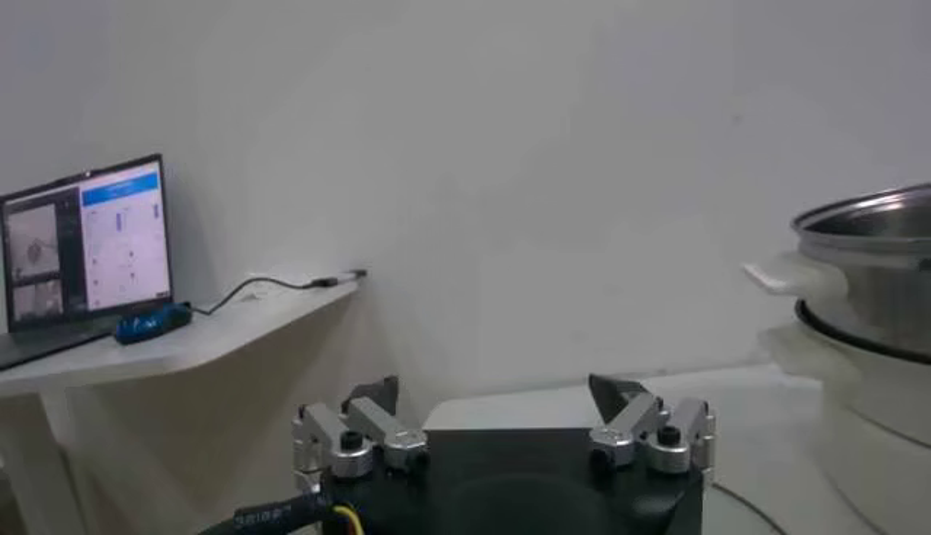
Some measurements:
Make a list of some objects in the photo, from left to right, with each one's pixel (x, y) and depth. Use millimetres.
1. laptop: [83, 252], 752 mm
2. blue computer mouse: [169, 317], 533 mm
3. white electric cooking pot: [858, 272], 292 mm
4. metal steamer pot: [860, 266], 290 mm
5. white electric cooking pot: [873, 438], 311 mm

